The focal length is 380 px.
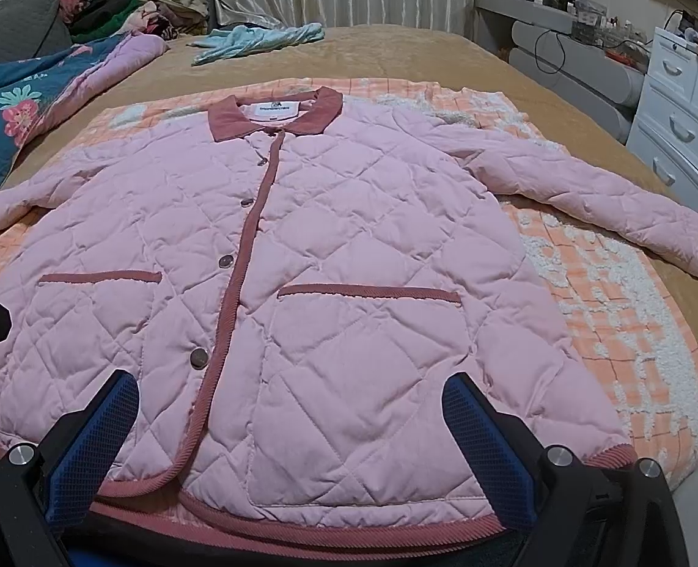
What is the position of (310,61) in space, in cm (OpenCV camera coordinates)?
(-9.2, -63.9, 94.3)

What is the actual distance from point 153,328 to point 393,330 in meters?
0.178

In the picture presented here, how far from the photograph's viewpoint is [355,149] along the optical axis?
0.483 m

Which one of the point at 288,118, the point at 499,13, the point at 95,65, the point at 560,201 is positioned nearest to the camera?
the point at 560,201

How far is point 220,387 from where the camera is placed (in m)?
0.230

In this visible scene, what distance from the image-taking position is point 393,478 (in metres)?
0.189

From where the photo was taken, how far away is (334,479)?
0.190 m

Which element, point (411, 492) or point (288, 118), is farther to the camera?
point (288, 118)

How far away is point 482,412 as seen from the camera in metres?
0.095

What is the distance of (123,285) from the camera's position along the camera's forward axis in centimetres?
27.7

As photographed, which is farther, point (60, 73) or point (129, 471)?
point (60, 73)

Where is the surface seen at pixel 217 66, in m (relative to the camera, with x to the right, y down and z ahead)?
(-0.387, -0.676, 0.972)

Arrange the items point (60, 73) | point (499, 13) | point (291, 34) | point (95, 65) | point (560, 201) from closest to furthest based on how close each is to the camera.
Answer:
1. point (560, 201)
2. point (60, 73)
3. point (95, 65)
4. point (291, 34)
5. point (499, 13)

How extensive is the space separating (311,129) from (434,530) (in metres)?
0.522

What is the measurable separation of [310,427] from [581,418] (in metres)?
0.167

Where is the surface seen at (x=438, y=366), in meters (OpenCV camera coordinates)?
(0.060, 0.054, 0.240)

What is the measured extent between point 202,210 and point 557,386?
366mm

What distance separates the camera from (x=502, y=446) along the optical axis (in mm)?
81

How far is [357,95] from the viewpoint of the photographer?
678mm

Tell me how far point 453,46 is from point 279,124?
1085 mm

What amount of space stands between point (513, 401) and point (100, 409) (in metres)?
0.221

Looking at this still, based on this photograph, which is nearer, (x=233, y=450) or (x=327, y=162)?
(x=233, y=450)

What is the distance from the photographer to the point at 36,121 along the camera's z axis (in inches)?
24.35
